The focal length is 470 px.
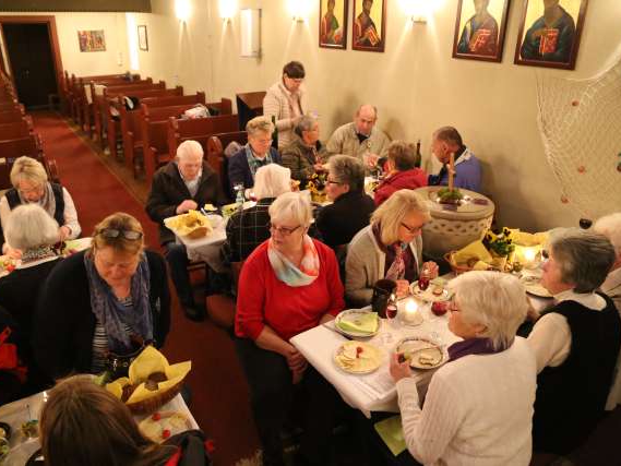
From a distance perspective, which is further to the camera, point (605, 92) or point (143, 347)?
point (605, 92)

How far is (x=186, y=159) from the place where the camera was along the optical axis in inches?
149

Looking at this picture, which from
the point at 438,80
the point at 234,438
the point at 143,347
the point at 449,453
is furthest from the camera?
the point at 438,80

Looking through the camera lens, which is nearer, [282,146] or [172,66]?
[282,146]

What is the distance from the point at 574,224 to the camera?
3.77 m

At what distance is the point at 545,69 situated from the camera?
372cm

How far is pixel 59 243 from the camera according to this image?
2.89 metres

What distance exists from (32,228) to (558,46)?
382cm

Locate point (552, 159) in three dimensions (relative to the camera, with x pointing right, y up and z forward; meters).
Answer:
(1.91, 0.58, 3.72)

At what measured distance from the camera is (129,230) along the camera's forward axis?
6.68ft

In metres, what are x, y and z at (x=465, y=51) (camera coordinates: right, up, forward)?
(1.41, 1.65, 4.29)

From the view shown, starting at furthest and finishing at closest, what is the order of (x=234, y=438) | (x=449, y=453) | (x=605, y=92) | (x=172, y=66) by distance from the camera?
(x=172, y=66) → (x=605, y=92) → (x=234, y=438) → (x=449, y=453)

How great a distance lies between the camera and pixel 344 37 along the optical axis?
18.6ft

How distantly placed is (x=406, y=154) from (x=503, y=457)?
8.15 ft

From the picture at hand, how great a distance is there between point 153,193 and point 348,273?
1988 millimetres

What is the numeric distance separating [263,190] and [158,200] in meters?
1.23

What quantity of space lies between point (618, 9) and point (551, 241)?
214cm

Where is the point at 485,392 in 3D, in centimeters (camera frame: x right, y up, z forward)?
(58, -53, 155)

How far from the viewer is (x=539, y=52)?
3.71 meters

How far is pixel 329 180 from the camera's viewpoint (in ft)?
10.6

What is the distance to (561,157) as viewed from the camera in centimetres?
369

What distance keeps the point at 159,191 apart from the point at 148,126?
2.88 m

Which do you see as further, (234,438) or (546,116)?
(546,116)
